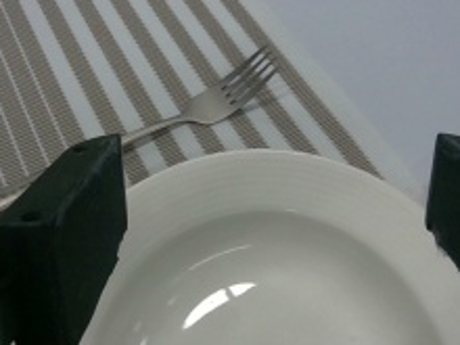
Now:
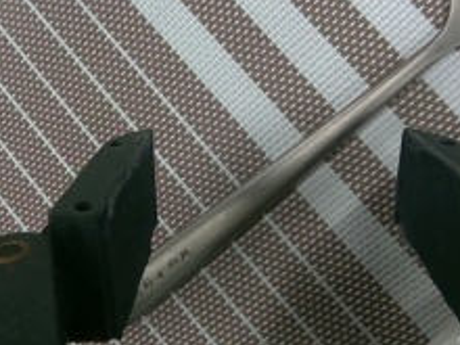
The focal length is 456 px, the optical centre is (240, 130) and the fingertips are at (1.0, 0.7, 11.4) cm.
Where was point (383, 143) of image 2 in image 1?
[147, 156]
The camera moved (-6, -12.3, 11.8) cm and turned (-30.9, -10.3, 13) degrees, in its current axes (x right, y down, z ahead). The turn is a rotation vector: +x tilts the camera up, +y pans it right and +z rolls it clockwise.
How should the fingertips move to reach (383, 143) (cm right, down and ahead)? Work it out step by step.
In image 1: (147, 156)
Lens distortion: small
With the camera's turn undone = (147, 156) rotated by (30.9, 10.3, -13) degrees = (205, -91)
Shift in y = -91 - 143 = -234 px
Pixels from centre = -91 - 130 = -221 px
Depth = (focal length * move down - pixels from centre * move ahead) / shift = (456 * (-12.3) - (-221) * 11.8) / (-234) = (-5608.8 - (-2607.8)) / (-234) = -3001 / (-234) = 12.8 cm
Right of the camera = (x - centre x) * depth / focal length = (383 - 240) * 12.8 / 456 = 4.0 cm
Down from the camera = (y - centre y) * depth / focal length = (143 - 130) * 12.8 / 456 = 0.4 cm
From the fingertips = (right, down, depth) - fingertips = (4.0, 0.4, 12.8) - (1.0, 0.7, 11.4) = (3.0, -0.3, 1.4) cm
Between the fingers? maybe
